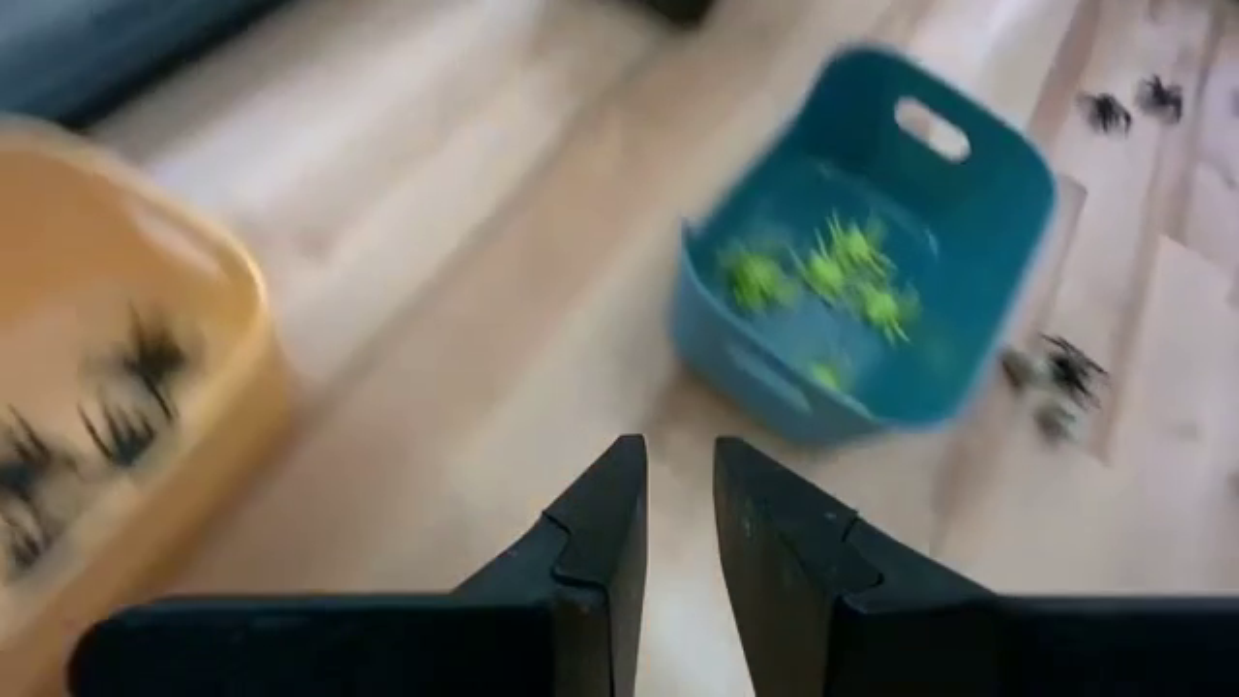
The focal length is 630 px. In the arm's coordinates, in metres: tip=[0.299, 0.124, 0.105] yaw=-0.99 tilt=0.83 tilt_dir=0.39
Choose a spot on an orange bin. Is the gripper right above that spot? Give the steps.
Orange bin: at (117, 368)
Going straight down, the gripper lands at: (590, 558)
Offset right in the image: about -0.153 m
Offset up in the image: about 0.051 m
Image right, in the arm's axes = (cos(yaw), sin(yaw)) = (cos(-0.99), sin(-0.99)) = (0.549, -0.836)
Image up, in the arm's axes = (-sin(yaw), cos(yaw)) = (0.836, 0.549)
Move = offset right * image right + offset up * image up = -0.153 * (0.549, -0.836) + 0.051 * (0.836, 0.549) = (-0.041, 0.156) m
Goal = tip + move = (0.299, 0.124) + (-0.041, 0.156) = (0.258, 0.280) m
Distance to move = sqrt((-0.041)^2 + 0.156^2) = 0.161 m
Lined up (within 0.02 m)? 0.161 >= 0.02, so no
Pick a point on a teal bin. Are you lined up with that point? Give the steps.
Teal bin: at (874, 272)
Going straight down, the gripper lands at: (590, 558)
Offset right in the image: about 0.119 m
Offset up in the image: about 0.121 m
Image right, in the arm's axes = (cos(yaw), sin(yaw)) = (cos(-0.99), sin(-0.99)) = (0.549, -0.836)
Image up, in the arm's axes = (-sin(yaw), cos(yaw)) = (0.836, 0.549)
Move = offset right * image right + offset up * image up = 0.119 * (0.549, -0.836) + 0.121 * (0.836, 0.549) = (0.166, -0.033) m
Goal = tip + move = (0.299, 0.124) + (0.166, -0.033) = (0.465, 0.091) m
Distance to move = sqrt(0.166^2 + (-0.033)^2) = 0.169 m
Lined up (within 0.02 m)? 0.169 >= 0.02, so no
